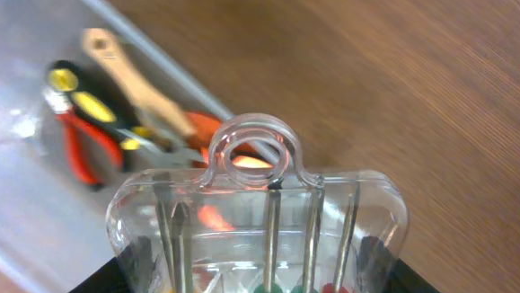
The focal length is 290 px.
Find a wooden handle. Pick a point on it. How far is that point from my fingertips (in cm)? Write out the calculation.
Where the fingertips would meet: at (251, 252), depth ~ 9.5 cm
Wooden handle: at (102, 47), depth ~ 26.4 cm
Ahead = object depth - fingertip depth = 26.4 - 9.5 = 16.9 cm
Right of the fingertips ~ -13.6 cm
Down from the fingertips ~ -12.4 cm
Total distance = sqrt(ahead**2 + right**2 + down**2) = sqrt(16.9**2 + (-13.6)**2 + (-12.4)**2) = 25.0 cm
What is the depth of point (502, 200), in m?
0.28
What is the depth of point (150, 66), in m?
0.28
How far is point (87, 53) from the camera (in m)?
0.28
